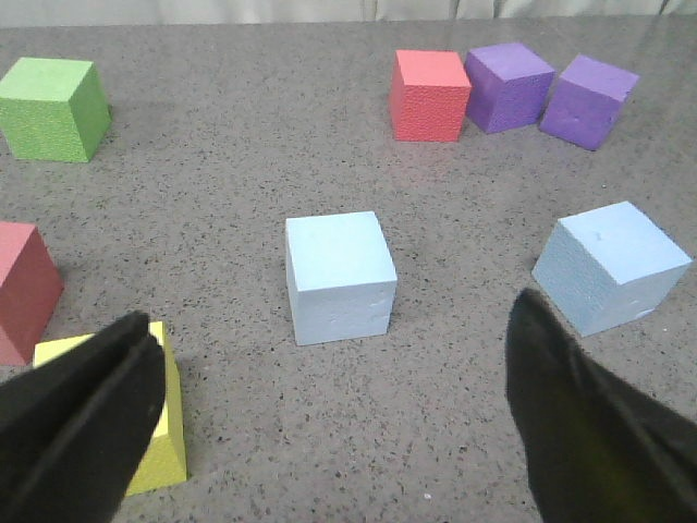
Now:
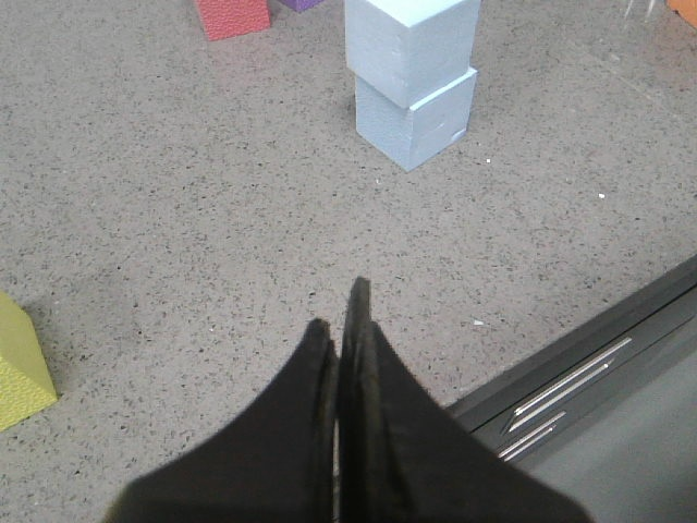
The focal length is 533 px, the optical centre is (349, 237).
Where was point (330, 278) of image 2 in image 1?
[485, 436]
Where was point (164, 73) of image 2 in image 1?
[349, 160]
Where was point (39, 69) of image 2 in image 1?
[237, 124]
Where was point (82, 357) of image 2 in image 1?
[219, 439]
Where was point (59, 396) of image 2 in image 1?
[188, 476]
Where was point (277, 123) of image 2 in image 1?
[450, 242]
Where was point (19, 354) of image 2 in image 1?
[175, 426]
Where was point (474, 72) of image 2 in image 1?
[690, 261]
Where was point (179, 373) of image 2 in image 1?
[311, 493]
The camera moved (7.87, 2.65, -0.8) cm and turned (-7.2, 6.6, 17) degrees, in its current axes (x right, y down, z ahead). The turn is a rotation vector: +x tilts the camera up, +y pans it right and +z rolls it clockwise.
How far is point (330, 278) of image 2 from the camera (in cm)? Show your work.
In image 1: (485, 436)
Lens distortion: small
With the camera's turn undone = (485, 436) rotated by (7.2, -6.6, -17) degrees = (458, 323)
Disparity in x = 458 - 330 = 128 px
Pixels from centre = 458 - 349 = 109 px
Depth = (focal length * move right - pixels from centre * move ahead) / disparity = (533 * 7.87 - 109 * (-0.8)) / 128 = (4194.71 - (-87.2)) / 128 = 4281.91 / 128 = 33.5 cm
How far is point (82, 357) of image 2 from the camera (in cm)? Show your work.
In image 1: (219, 439)
Lens distortion: small
With the camera's turn undone = (219, 439) rotated by (7.2, -6.6, -17) degrees = (215, 408)
Disparity in x = 215 - 82 = 133 px
Pixels from centre = 215 - 349 = -134 px
Depth = (focal length * move right - pixels from centre * move ahead) / disparity = (533 * 7.87 - (-134) * (-0.8)) / 133 = (4194.71 - 107.2) / 133 = 4087.51 / 133 = 30.7 cm
